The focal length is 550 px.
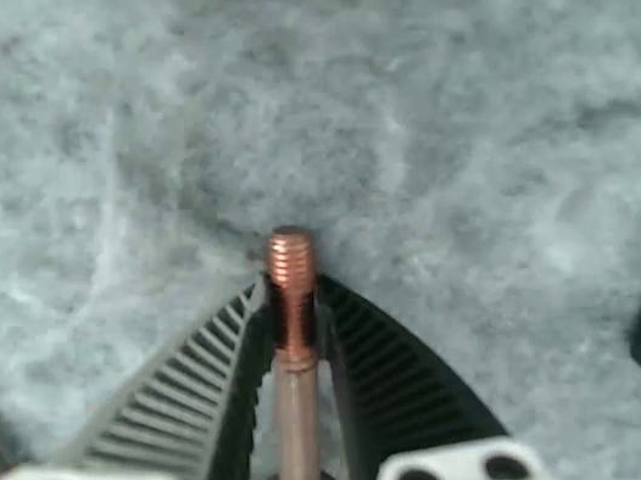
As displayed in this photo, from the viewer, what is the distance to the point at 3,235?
0.113 metres

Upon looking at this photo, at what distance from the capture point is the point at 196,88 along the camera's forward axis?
0.344 ft

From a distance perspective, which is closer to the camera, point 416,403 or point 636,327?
point 416,403

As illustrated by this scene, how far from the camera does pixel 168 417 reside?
89 mm

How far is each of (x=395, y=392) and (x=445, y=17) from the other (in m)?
0.069

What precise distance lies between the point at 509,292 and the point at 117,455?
0.084 m

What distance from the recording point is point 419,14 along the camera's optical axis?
102 millimetres

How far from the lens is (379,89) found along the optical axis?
0.348 feet

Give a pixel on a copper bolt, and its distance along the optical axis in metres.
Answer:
(289, 352), 0.116 metres

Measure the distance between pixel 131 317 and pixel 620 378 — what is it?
4.50 inches

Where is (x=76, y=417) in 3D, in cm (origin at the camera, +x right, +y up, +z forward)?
(-5.5, -4.0, 12.7)

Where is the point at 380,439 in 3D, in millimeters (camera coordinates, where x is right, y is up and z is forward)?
(9, -31, 85)

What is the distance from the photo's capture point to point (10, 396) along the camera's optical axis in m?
0.125

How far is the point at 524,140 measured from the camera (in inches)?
4.35

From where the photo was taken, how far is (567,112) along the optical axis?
10.9 centimetres

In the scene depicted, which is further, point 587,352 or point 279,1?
point 587,352

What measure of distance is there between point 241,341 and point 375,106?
52 mm

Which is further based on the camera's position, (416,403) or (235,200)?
(235,200)
